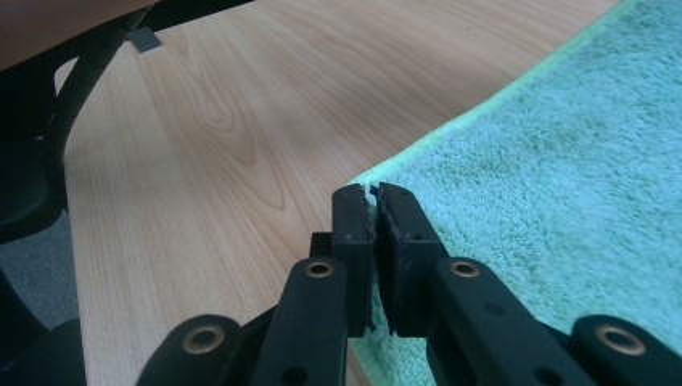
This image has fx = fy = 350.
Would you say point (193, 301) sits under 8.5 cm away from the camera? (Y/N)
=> N
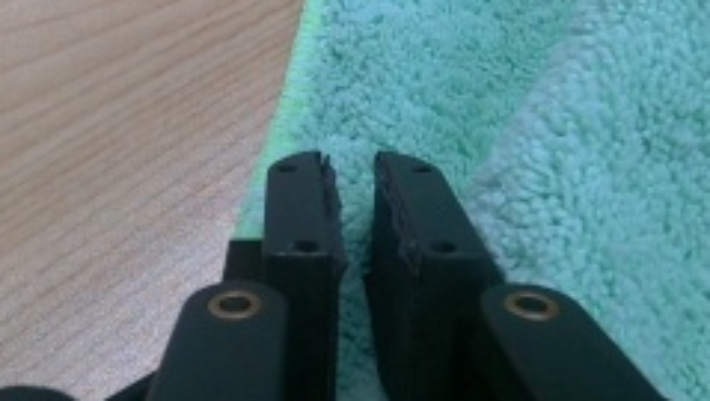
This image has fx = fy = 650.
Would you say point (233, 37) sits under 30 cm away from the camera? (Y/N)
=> Y
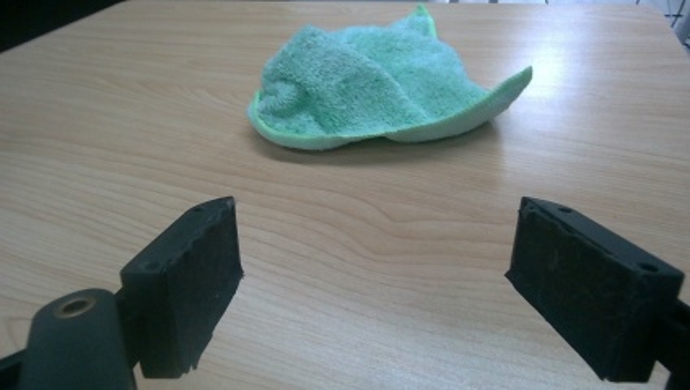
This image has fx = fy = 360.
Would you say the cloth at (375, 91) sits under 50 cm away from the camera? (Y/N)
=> Y
